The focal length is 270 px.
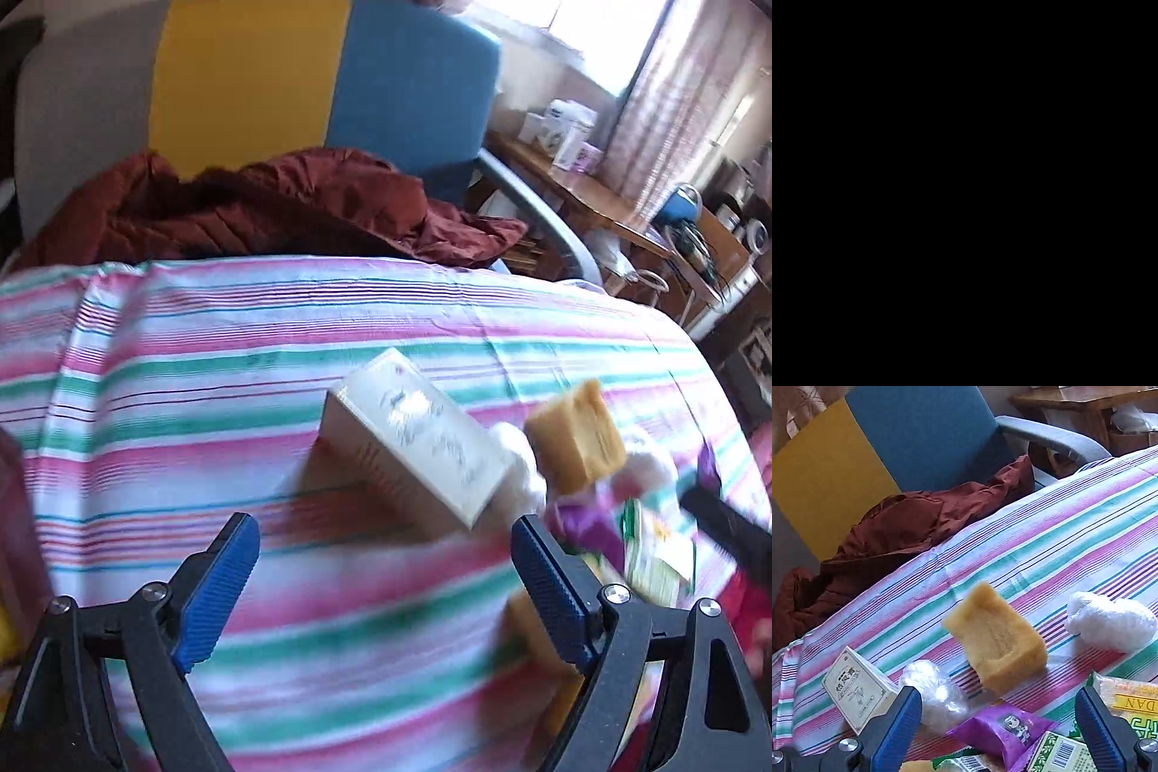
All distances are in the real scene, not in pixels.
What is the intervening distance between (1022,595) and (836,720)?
25.9cm

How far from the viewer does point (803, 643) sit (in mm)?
414

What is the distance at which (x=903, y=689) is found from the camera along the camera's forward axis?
0.108m

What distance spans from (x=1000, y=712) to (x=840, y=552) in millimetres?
480

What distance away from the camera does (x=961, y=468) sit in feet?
2.684

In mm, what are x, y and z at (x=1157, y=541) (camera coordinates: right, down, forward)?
(198, -46, 234)

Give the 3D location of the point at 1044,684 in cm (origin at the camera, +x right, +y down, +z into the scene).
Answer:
(6.3, 8.3, 19.8)

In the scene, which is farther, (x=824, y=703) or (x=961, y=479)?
(x=961, y=479)

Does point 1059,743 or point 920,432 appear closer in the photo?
point 1059,743

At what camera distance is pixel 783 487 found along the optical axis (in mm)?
743

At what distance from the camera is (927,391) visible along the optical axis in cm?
70.2

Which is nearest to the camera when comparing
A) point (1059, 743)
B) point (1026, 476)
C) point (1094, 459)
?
point (1059, 743)

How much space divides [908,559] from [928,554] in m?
0.061

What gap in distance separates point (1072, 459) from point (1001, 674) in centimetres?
47.5

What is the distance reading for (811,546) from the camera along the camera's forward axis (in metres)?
0.842

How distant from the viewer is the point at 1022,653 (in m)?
0.183

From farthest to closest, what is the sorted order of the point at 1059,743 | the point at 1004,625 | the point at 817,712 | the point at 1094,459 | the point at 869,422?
the point at 869,422
the point at 1094,459
the point at 817,712
the point at 1004,625
the point at 1059,743

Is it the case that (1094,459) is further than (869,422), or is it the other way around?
(869,422)

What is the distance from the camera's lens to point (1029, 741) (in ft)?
0.486

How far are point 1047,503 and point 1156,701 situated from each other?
11.38 inches

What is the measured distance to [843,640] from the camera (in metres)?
0.359

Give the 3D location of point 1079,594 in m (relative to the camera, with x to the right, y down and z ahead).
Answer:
(0.089, 0.011, 0.201)

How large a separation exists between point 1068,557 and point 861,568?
361 millimetres
